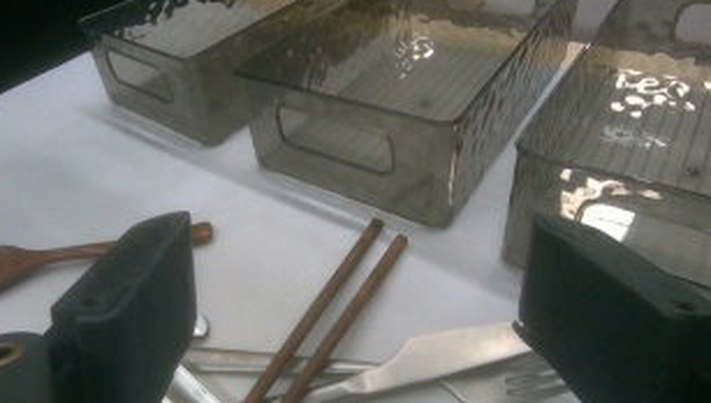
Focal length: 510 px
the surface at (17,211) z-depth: 14 inches
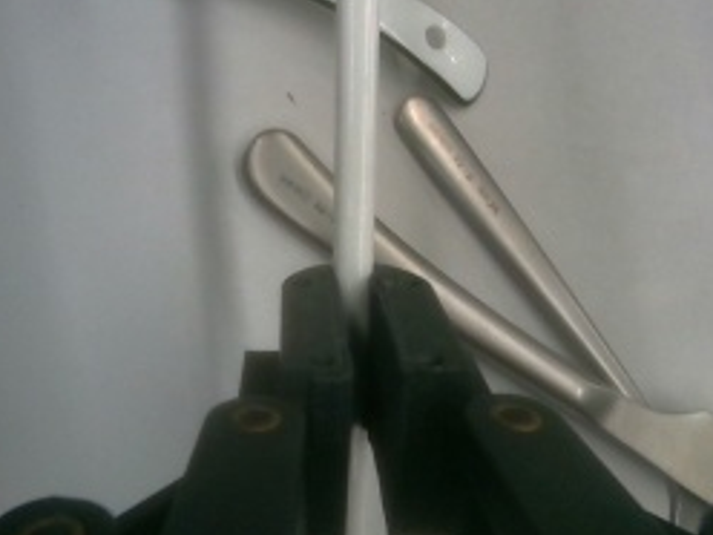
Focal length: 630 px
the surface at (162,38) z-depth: 6 inches
